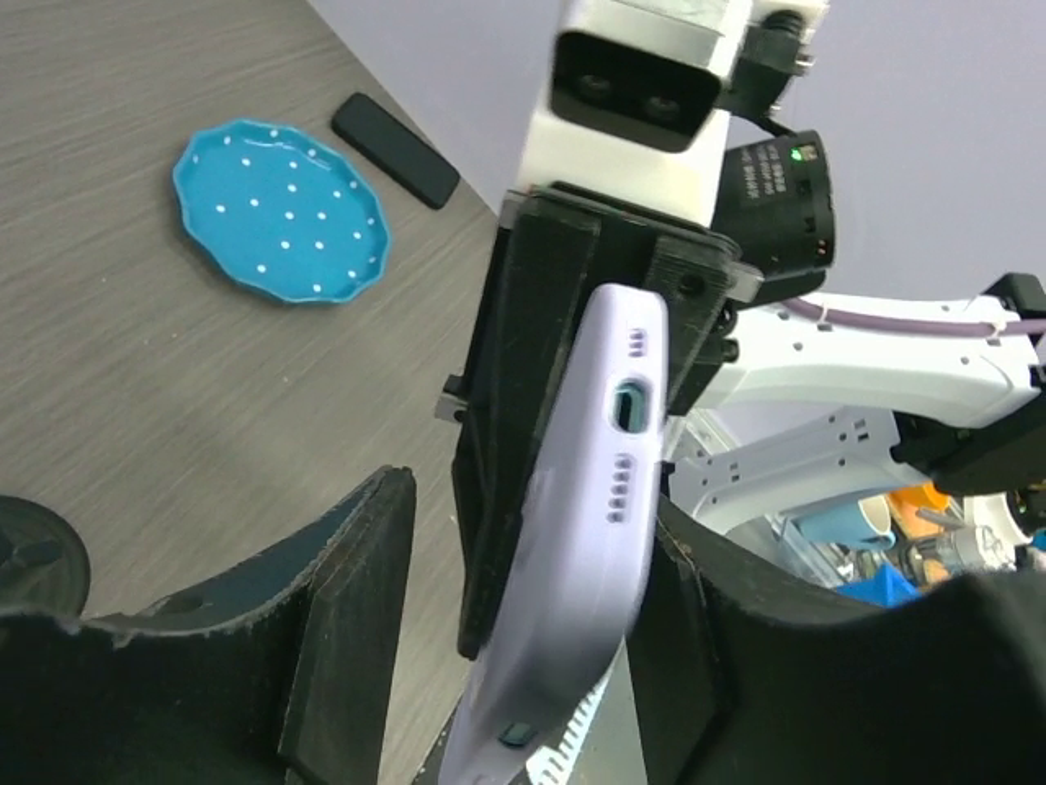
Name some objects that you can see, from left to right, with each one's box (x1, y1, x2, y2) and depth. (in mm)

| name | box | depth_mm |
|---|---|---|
| black round object | [0, 496, 92, 617] | 388 |
| blue plastic object | [173, 119, 391, 304] | 598 |
| black round object | [577, 75, 613, 103] | 163 |
| black round object | [711, 299, 739, 335] | 291 |

